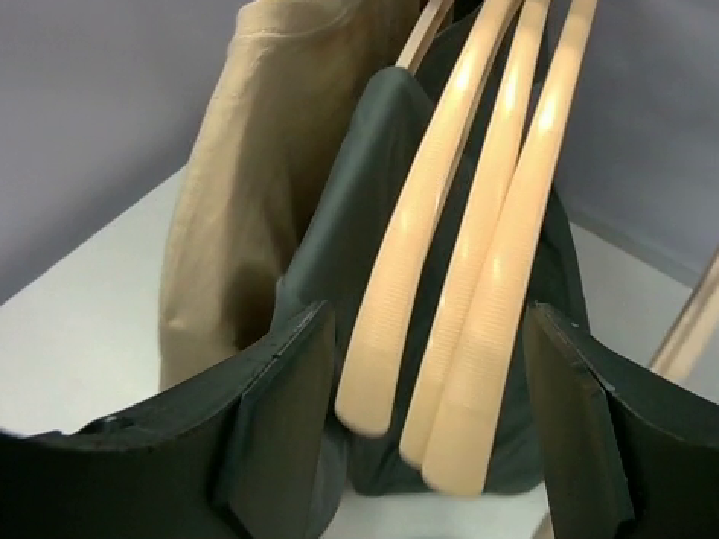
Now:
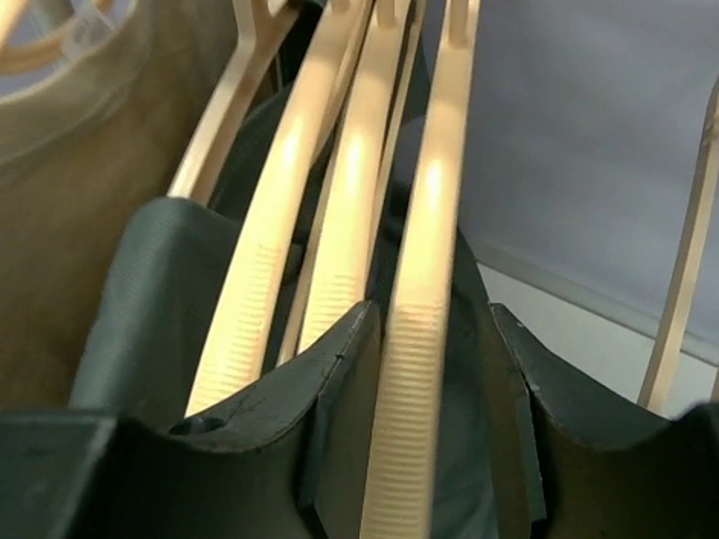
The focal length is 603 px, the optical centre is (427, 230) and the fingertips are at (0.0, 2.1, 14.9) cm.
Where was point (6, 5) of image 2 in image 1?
out of view
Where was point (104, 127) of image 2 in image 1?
[335, 34]
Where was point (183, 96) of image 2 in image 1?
[371, 30]
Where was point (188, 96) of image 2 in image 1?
[373, 31]
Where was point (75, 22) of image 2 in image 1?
out of view
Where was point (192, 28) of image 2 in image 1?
out of view
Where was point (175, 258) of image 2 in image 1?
[397, 105]
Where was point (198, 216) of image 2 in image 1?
[412, 82]
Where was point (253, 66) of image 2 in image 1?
out of view
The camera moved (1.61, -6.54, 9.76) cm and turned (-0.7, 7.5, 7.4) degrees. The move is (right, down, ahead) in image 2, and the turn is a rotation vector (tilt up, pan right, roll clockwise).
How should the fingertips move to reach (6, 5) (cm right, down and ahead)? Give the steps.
In image 1: out of view, so can't triangulate
Estimated depth: about 18.8 cm
Right of the camera: about -13.3 cm
Down from the camera: about -7.1 cm
Offset = (right, down, depth) - fingertips = (-13.3, -7.1, 18.8) - (0.0, 2.1, 14.9) = (-13.3, -9.2, 3.9) cm
Would closing now pinch that exact spot? no
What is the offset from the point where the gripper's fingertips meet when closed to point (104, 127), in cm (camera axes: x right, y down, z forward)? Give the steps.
In image 1: (335, 34)
Lens distortion: small
Without the rotation = (335, 34) rotated by (0.7, -7.5, -7.4) degrees = (226, 39)
Parallax in x = 226 - 104 = 122 px
Pixels from centre = 226 - 427 = -201 px
Depth = (focal length * move right - pixels from centre * move ahead) / parallax = (603 * 1.61 - (-201) * 9.76) / 122 = (970.83 - (-1961.76)) / 122 = 2932.59 / 122 = 24.0 cm
Right of the camera: about -13.0 cm
Down from the camera: about -4.2 cm
Offset = (right, down, depth) - fingertips = (-13.0, -4.2, 24.0) - (0.0, 2.1, 14.9) = (-13.0, -6.3, 9.1) cm
Would closing now pinch that exact spot? no
